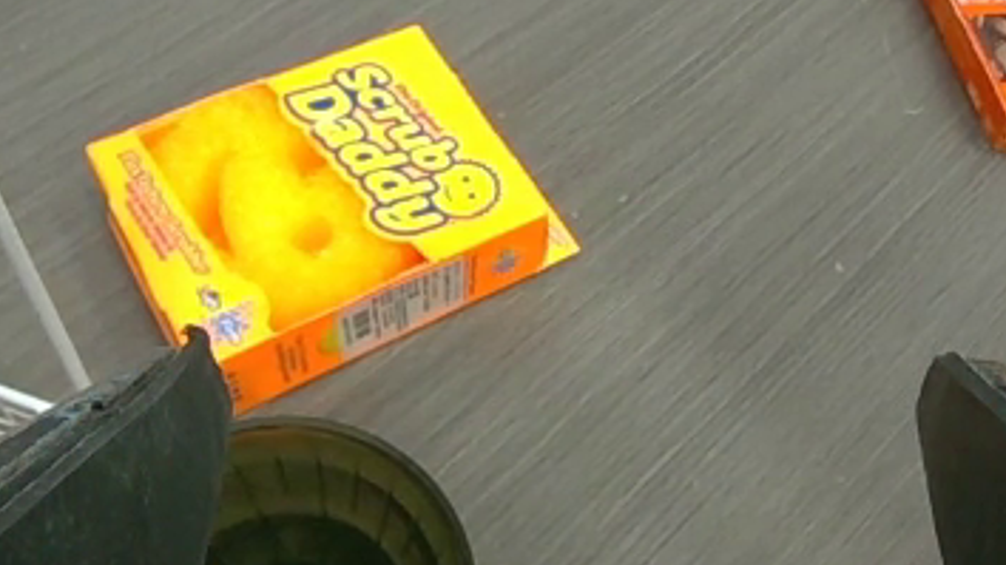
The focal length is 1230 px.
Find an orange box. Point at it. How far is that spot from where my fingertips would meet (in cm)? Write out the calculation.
Where the fingertips would meet: pixel (579, 381), depth ≈ 14.9 cm
Orange box: pixel (325, 200), depth ≈ 43.7 cm
Forward = object depth - fingertip depth = 43.7 - 14.9 = 28.8 cm
Right of the fingertips ≈ -9.6 cm
Down from the fingertips ≈ -2.9 cm
Straight-line distance = √(forward² + right² + down²) = √(28.8² + (-9.6)² + (-2.9)²) = 30.5 cm
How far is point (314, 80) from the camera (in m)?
0.46
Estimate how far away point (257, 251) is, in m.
0.42
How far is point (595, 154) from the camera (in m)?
0.51
